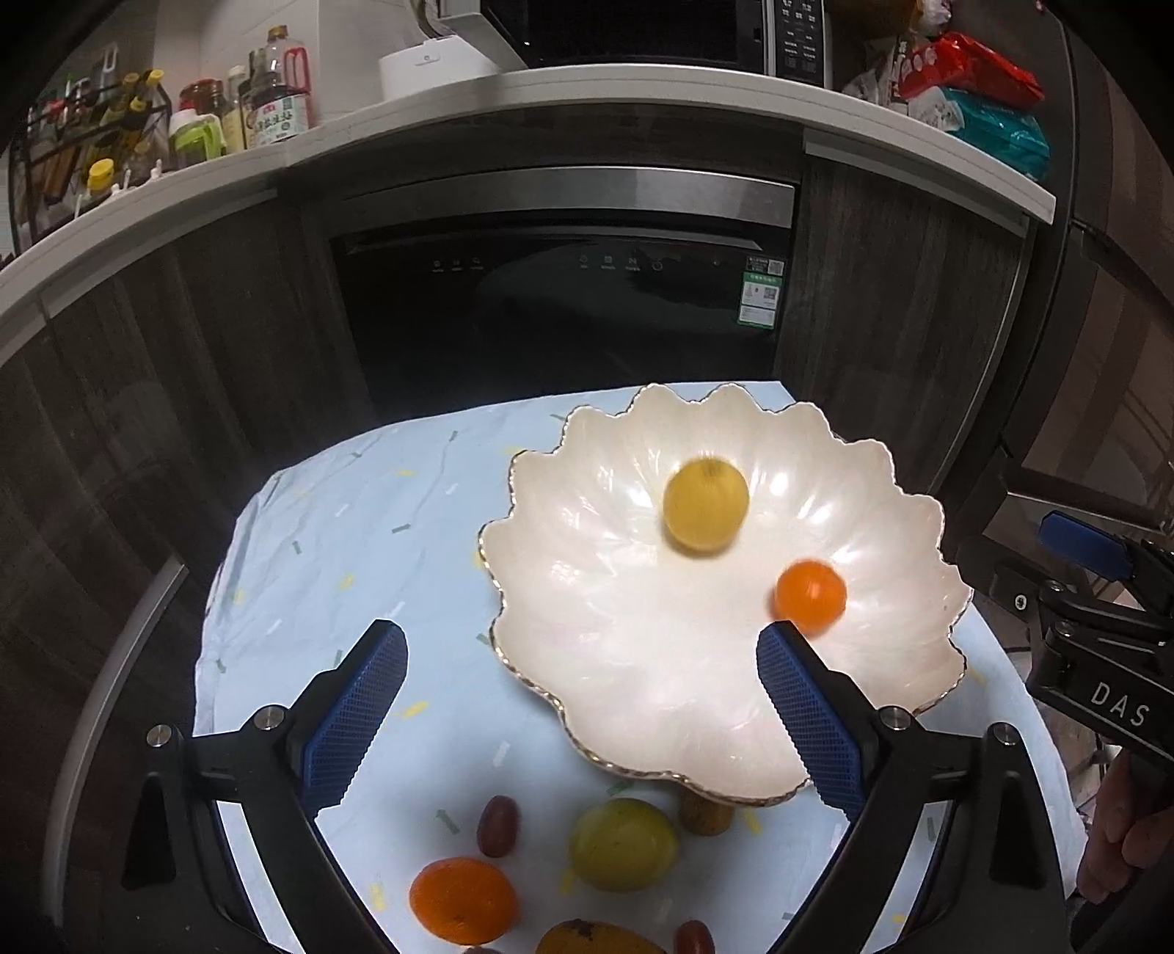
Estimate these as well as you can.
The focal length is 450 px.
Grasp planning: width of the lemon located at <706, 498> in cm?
approximately 5.3 centimeters
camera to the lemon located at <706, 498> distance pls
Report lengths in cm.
approximately 26.0 centimeters
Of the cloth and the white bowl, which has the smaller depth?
the white bowl
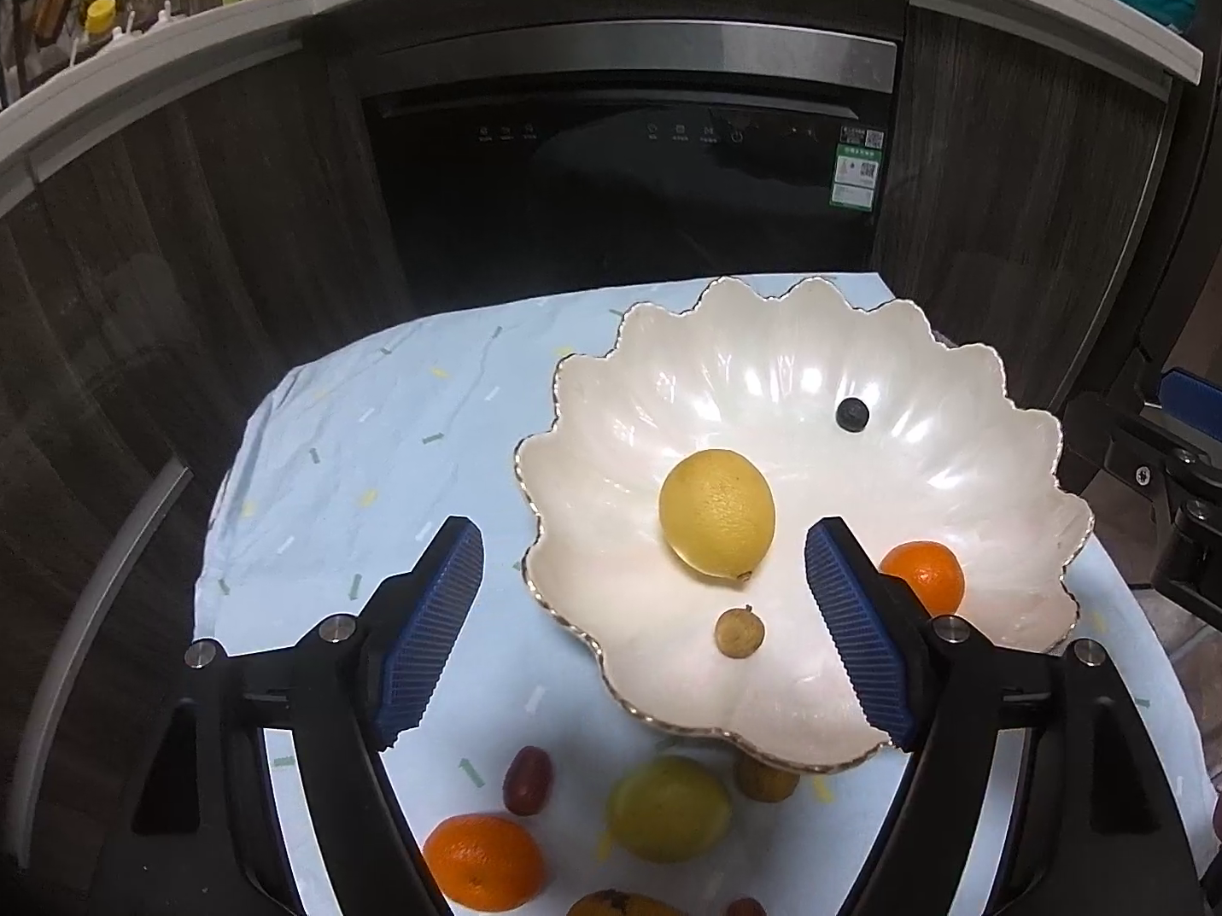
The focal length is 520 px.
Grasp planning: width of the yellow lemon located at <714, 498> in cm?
approximately 5.6 centimeters
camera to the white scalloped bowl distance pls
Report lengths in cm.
approximately 27.3 centimeters
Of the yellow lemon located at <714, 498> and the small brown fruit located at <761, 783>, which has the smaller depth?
the small brown fruit
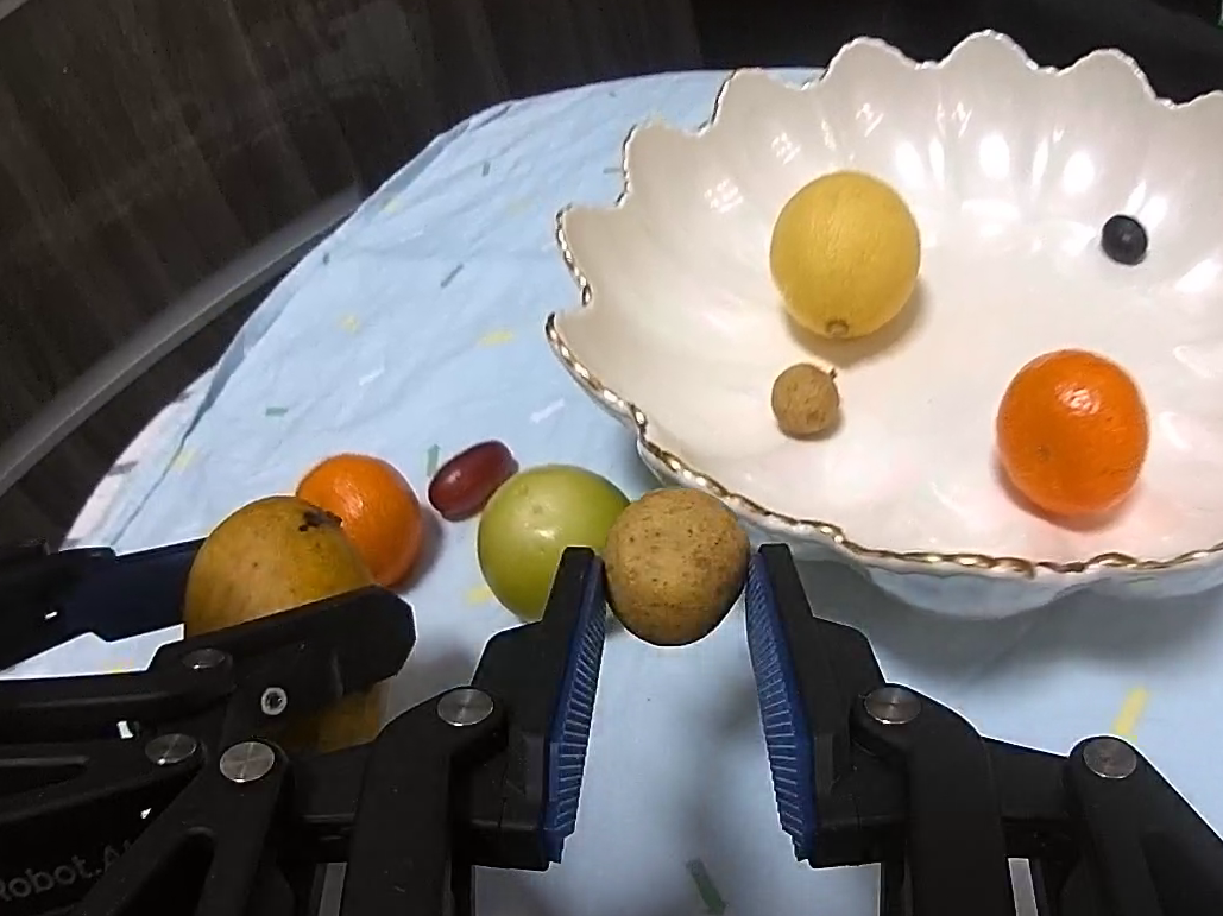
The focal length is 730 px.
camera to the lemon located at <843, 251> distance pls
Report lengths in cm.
approximately 22.8 centimeters
